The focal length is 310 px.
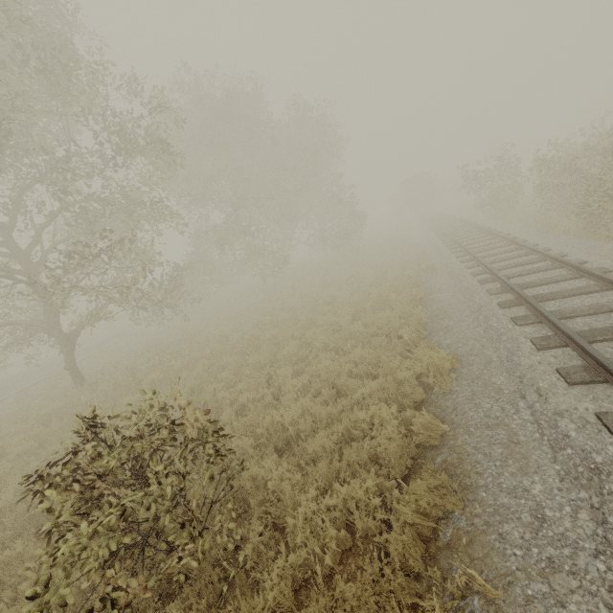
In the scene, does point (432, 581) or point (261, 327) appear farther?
point (261, 327)

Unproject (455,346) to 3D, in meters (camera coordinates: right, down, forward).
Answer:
(3.12, 0.83, 6.42)

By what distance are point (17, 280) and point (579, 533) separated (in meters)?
14.4

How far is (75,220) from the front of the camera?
1074cm

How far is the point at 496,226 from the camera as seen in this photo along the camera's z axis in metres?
16.7

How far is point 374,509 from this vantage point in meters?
4.14

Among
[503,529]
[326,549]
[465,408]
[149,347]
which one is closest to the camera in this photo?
[503,529]

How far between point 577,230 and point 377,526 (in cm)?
1348

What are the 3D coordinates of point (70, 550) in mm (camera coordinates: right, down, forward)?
(-2237, 2310, 2904)

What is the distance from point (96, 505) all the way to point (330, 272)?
17.6 m

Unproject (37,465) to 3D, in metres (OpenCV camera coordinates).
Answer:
(-6.49, 3.85, 7.40)

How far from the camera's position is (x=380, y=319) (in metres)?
9.34

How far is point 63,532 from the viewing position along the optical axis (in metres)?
3.51

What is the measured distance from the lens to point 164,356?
1255 centimetres

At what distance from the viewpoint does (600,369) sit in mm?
4195

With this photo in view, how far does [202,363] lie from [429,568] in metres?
9.16

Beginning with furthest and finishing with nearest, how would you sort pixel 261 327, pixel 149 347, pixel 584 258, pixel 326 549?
pixel 149 347 → pixel 261 327 → pixel 584 258 → pixel 326 549

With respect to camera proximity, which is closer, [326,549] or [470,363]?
[326,549]

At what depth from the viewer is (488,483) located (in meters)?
3.43

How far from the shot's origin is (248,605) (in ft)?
10.2

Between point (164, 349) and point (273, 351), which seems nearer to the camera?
point (273, 351)

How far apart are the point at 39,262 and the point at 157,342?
243 inches

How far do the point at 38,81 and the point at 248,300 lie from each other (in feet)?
41.5
